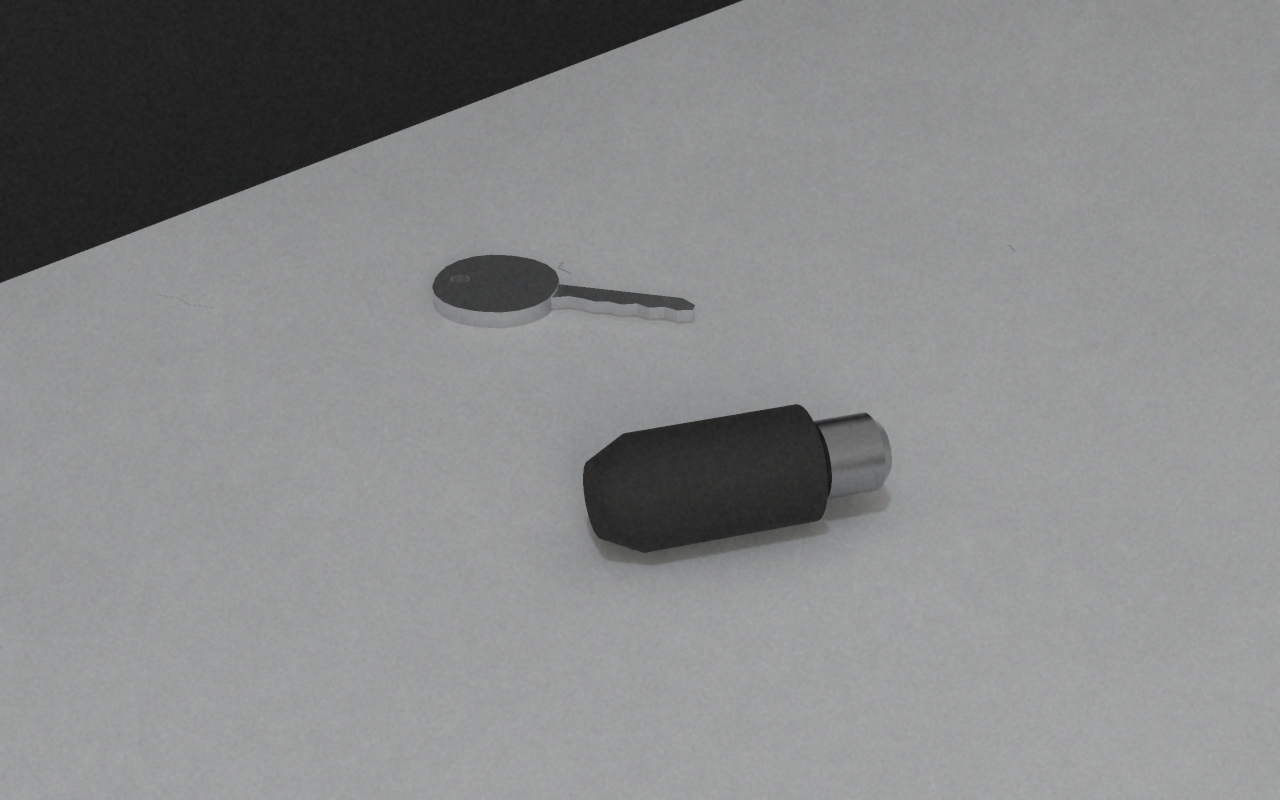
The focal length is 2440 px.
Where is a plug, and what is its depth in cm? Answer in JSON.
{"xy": [730, 476], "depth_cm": 40.4}
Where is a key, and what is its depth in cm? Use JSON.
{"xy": [533, 294], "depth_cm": 48.8}
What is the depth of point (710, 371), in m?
0.468
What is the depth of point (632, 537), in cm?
40.5
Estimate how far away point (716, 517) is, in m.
0.406
